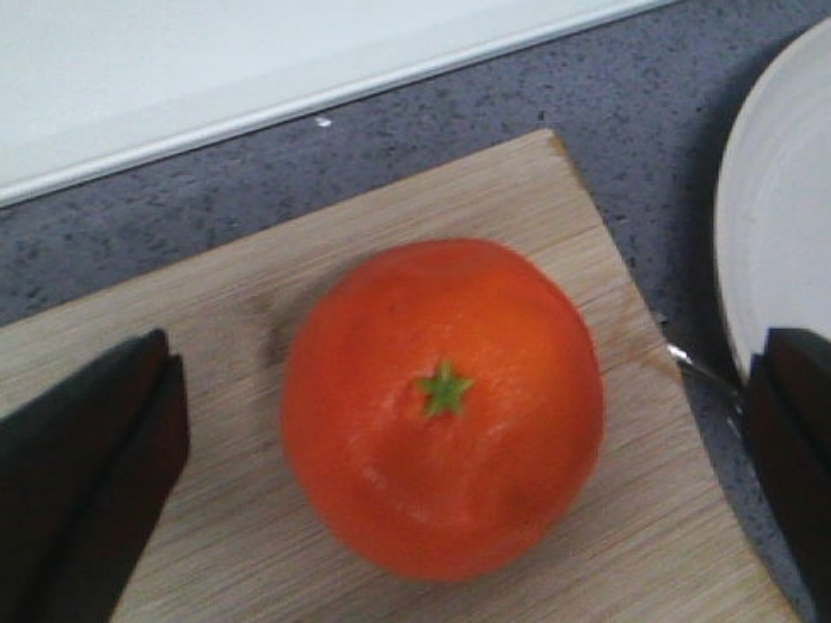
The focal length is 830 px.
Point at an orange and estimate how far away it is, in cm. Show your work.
Position in the image: (440, 399)
Opposite edges: (325, 524), (560, 289)
Apparent size = √((560 - 325)² + (524 - 289)²) = 332 px
True size ≈ 6.9 cm
Distance = focal length · true size / apparent size = 830 · 6.9 / 332 = 17.2 cm
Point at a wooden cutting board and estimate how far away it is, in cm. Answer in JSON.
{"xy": [647, 557], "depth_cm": 21.1}
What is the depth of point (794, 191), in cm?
27.3
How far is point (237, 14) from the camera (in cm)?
26.3
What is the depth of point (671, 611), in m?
0.207
